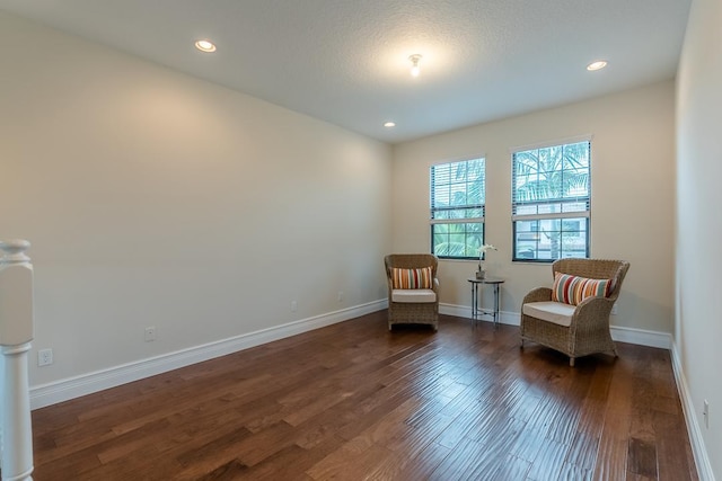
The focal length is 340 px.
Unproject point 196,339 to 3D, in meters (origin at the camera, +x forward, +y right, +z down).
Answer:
(3.30, -1.60, 0.97)

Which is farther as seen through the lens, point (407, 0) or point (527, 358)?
point (527, 358)

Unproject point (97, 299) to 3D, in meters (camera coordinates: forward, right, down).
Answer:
(2.70, -2.10, 0.47)

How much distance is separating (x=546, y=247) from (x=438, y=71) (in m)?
2.54

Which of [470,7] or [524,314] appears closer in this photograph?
[470,7]

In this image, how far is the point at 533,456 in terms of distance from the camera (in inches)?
72.7

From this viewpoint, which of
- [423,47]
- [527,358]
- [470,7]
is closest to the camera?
[470,7]

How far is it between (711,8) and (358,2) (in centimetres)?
190

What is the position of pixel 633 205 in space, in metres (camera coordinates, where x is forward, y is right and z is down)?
(3.65, 2.93, -0.38)

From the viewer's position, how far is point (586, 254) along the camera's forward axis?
3.96 m

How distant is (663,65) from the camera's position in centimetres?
312

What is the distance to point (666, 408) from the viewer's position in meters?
2.33

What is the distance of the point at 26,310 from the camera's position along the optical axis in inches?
50.7

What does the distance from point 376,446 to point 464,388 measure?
1044mm

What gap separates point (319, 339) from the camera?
13.0ft

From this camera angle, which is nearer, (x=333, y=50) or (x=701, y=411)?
(x=701, y=411)

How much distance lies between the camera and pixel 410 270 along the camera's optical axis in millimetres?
4688

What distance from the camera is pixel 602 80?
3.42 m

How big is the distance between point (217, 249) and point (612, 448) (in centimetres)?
343

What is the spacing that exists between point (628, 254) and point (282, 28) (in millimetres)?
4066

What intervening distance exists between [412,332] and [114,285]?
3.15 meters

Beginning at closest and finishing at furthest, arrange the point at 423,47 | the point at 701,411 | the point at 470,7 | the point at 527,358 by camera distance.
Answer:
1. the point at 701,411
2. the point at 470,7
3. the point at 423,47
4. the point at 527,358

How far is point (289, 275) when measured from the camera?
13.6ft
